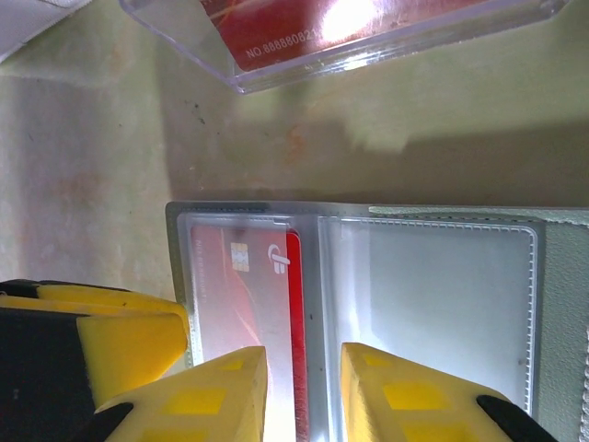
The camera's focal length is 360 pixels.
Operator: need distance the spot at pixel (89, 180) to the red plastic credit card located at (241, 281)
Roughly is fine.
Robot: 6 in.
Operator: How far from the camera would you say the spot at pixel (89, 180) is? Roughly is fine.
Robot: 9 in.
Operator: distance from camera to the red plastic credit card located at (241, 281)? Roughly is fine.
Robot: 5 in.
Operator: How much farther from the camera is the spot at pixel (53, 104) than the spot at pixel (287, 120)? Roughly is fine.
Robot: 4 in.
